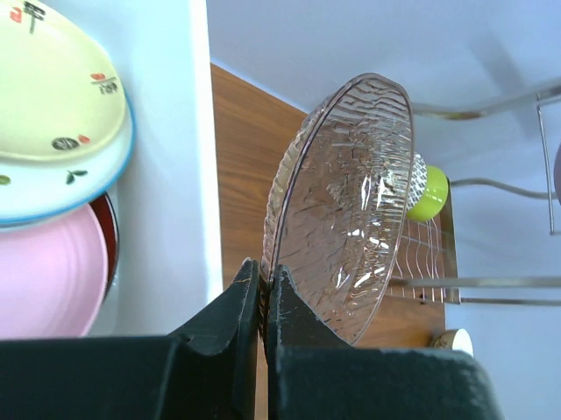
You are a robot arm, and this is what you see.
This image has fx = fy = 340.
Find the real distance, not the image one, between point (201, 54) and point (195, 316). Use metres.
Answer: 0.217
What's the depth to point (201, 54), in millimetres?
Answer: 248
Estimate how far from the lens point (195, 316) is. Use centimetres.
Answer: 8.8
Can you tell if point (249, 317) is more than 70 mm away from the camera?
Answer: Yep
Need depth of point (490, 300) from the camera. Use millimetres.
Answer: 678
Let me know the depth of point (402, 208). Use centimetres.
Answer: 21.6
